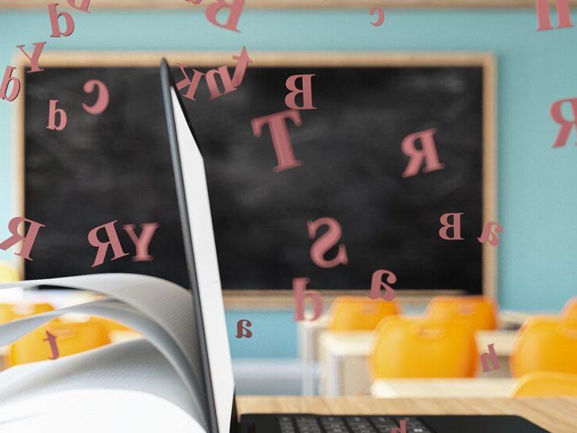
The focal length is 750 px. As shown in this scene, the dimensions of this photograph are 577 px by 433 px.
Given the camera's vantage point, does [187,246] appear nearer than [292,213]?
Yes

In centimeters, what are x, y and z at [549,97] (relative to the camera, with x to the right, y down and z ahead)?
(219, -100, 660)

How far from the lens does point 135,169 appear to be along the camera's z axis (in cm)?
634

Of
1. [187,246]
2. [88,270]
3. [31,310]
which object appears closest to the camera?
[187,246]

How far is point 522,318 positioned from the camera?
14.7 feet

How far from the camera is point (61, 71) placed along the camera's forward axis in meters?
6.27

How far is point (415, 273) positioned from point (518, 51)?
2.07 metres

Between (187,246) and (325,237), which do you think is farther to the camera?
(325,237)

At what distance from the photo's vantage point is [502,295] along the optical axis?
6.47 m

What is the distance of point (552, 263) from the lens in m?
6.52

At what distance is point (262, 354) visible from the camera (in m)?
6.25

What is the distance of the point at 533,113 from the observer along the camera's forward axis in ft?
21.5

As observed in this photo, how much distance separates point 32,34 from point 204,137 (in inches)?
66.4

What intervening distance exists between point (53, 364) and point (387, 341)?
234cm

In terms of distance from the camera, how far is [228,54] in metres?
6.24

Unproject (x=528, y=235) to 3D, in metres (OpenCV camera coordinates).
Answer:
(2.02, 0.17, 6.52)

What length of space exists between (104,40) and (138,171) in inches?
44.6

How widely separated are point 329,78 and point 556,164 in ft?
6.75

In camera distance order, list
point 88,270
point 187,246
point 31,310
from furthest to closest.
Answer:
point 88,270 > point 31,310 > point 187,246

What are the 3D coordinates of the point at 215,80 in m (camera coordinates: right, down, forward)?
(-0.09, -0.17, 0.94)

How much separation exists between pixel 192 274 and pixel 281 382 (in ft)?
18.4

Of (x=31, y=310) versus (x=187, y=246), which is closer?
(x=187, y=246)

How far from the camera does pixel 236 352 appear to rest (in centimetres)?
624
